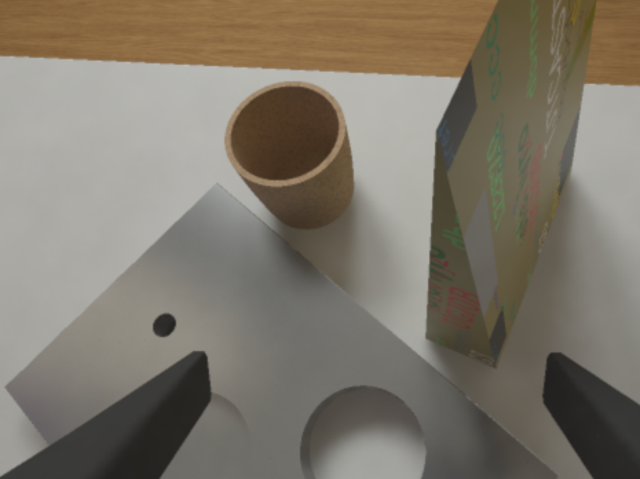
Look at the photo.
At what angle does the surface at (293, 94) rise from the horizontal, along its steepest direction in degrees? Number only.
89

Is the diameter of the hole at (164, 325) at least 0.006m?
yep

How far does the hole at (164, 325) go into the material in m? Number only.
0.014

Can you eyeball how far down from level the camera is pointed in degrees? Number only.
64

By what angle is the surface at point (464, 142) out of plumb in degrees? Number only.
12

